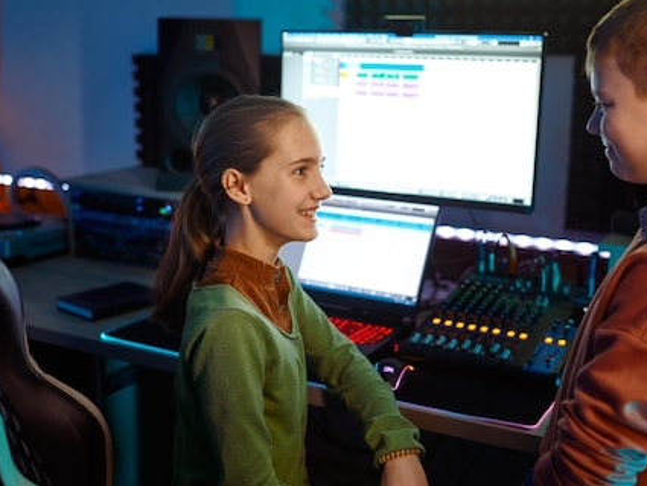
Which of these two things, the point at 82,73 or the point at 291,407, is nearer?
the point at 291,407

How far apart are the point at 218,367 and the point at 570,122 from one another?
3.75ft

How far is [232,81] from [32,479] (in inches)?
48.7

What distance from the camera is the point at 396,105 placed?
176 centimetres

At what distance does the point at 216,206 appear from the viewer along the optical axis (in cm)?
130

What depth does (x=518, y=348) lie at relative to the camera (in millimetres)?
1436

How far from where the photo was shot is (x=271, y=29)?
2.33 metres

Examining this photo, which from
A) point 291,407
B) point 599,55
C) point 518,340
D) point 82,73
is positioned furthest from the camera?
point 82,73

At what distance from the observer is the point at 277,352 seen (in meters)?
1.17

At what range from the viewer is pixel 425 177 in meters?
1.75

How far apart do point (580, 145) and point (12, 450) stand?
1366 mm

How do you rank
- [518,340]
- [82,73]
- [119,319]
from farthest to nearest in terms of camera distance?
[82,73], [119,319], [518,340]

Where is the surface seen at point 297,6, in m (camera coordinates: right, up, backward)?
(-0.07, 0.63, -2.25)

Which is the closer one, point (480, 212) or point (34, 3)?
point (480, 212)

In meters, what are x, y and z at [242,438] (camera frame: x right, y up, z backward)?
(-0.11, -0.25, -1.09)

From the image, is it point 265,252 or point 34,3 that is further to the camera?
point 34,3

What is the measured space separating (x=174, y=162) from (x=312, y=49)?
51cm

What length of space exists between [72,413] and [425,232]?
0.79 m

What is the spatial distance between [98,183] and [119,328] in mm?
595

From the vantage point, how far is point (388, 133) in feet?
5.83

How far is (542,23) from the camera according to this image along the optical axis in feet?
6.30

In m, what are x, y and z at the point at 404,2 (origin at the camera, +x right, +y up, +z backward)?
(0.20, 0.59, -2.06)

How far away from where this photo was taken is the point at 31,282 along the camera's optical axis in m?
2.04
